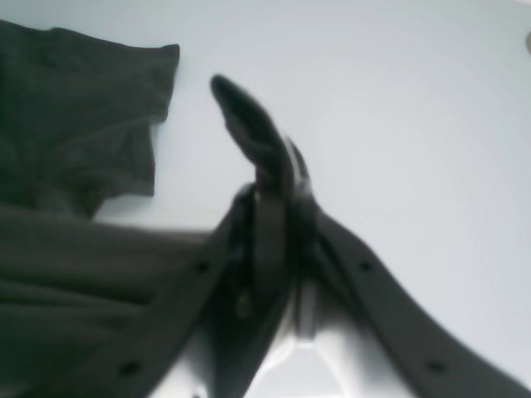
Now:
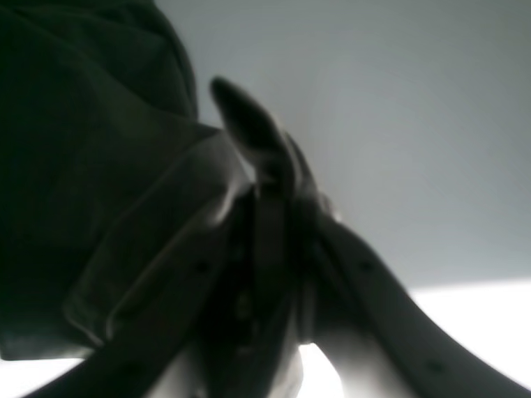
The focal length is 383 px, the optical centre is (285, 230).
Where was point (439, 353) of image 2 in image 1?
on the gripper
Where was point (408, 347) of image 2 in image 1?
on the gripper
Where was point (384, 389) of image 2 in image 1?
on the gripper
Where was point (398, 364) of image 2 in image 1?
on the gripper
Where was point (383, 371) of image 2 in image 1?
on the gripper
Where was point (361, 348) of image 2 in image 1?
on the gripper
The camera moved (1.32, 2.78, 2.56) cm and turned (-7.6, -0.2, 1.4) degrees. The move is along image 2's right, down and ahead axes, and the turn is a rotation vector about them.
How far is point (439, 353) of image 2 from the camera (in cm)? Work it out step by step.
Match in image 1: it moves with the camera, so can't triangulate
Depth by eye ≈ 6.1 cm
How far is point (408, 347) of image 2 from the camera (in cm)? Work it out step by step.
Match in image 1: it moves with the camera, so can't triangulate
Depth by eye ≈ 6.2 cm
